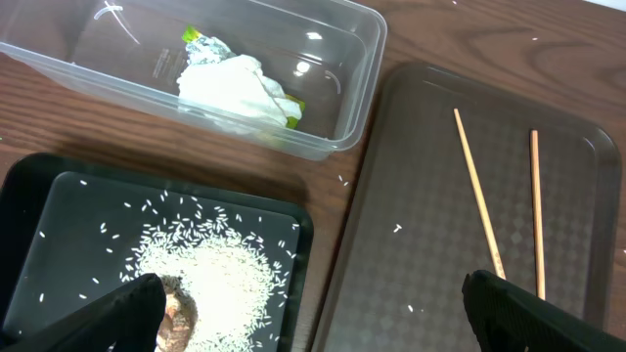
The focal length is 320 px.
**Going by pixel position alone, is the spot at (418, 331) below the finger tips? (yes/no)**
yes

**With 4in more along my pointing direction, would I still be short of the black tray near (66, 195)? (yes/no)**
yes

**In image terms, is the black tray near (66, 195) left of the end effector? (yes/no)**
yes

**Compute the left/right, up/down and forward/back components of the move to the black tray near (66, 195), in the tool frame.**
left: 9.7in, down: 3.2in, forward: 7.9in

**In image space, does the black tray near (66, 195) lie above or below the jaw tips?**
above

